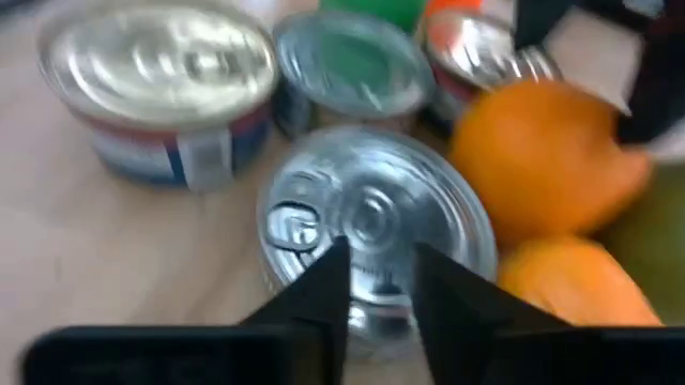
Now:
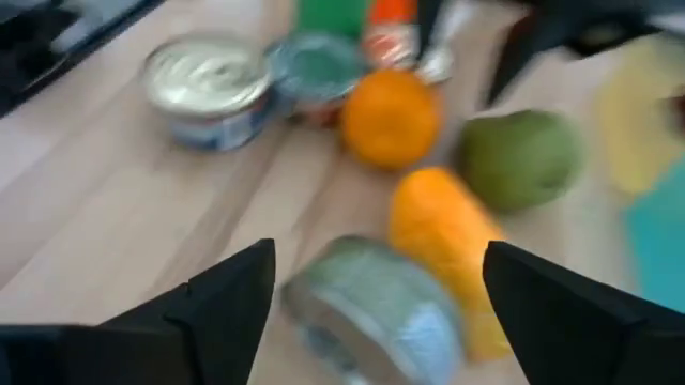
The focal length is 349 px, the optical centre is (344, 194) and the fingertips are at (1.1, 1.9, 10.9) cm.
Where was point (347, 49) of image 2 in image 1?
[402, 39]
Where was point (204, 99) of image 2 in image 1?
[161, 98]
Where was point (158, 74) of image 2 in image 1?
[71, 57]
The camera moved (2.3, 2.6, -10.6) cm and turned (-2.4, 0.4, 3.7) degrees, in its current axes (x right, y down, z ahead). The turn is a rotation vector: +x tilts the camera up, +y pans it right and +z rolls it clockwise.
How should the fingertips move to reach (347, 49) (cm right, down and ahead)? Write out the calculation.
Same point in image 1: (402, 39)
Lens distortion: small
Corrected for the turn = (402, 39) rotated by (2.4, -0.4, -3.7) degrees = (390, 18)
Parallax in x = 390 − 347 = 43 px
Pixels from centre = 390 − 344 = 46 px
Depth = (focal length × move right − pixels from centre × move ahead) / parallax = (349 × 2.3 − 46 × (-10.6)) / 43 = (802.7 − (-487.6)) / 43 = 1290.3 / 43 = 30.0 cm
Right of the camera = (x − centre x) × depth / focal length = (347 − 344) × 30.0 / 349 = 0.3 cm
Down from the camera = (y − centre y) × depth / focal length = (49 − 194) × 30.0 / 349 = -12.5 cm
Offset = (right, down, depth) − fingertips = (0.3, -12.5, 30.0) − (1.1, 1.9, 10.9) = (-0.8, -14.4, 19.1) cm
Is that point where the fingertips would close? no
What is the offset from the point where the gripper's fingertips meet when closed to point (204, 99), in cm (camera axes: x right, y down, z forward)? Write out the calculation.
Same point in image 1: (161, 98)
Lens distortion: small
Corrected for the turn = (161, 98) rotated by (2.4, -0.4, -3.7) degrees = (149, 94)
Parallax in x = 149 − 204 = -55 px
Pixels from centre = 149 − 344 = -195 px
Depth = (focal length × move right − pixels from centre × move ahead) / parallax = (349 × 2.3 − (-195) × (-10.6)) / (-55) = (802.7 − 2067) / (-55) = -1264.3 / (-55) = 23.0 cm
Right of the camera = (x − centre x) × depth / focal length = (204 − 344) × 23.0 / 349 = -9.2 cm
Down from the camera = (y − centre y) × depth / focal length = (99 − 194) × 23.0 / 349 = -6.3 cm
Offset = (right, down, depth) − fingertips = (-9.2, -6.3, 23.0) − (1.1, 1.9, 10.9) = (-10.3, -8.2, 12.1) cm
Is that point where the fingertips would close? no
